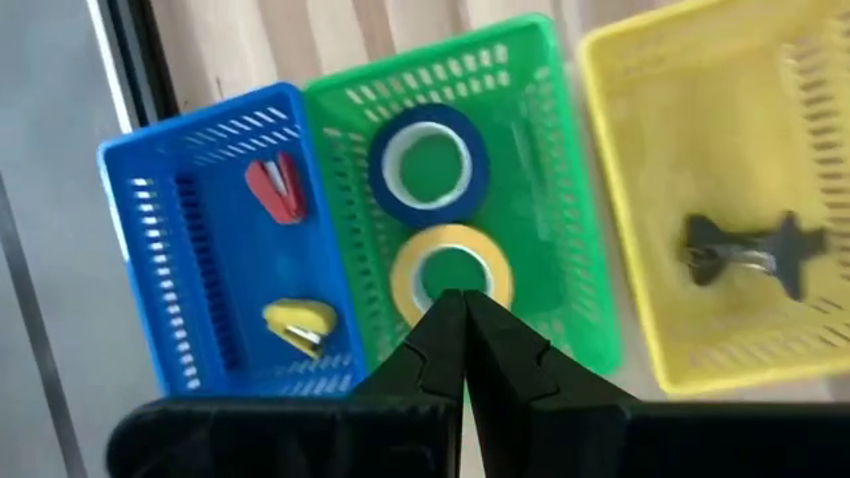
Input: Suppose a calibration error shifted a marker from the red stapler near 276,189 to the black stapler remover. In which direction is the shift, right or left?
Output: right
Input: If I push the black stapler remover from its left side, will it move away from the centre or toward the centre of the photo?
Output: away from the centre
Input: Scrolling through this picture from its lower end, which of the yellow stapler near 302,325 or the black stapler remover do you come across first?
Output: the yellow stapler
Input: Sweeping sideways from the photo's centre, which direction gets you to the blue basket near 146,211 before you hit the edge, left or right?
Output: left
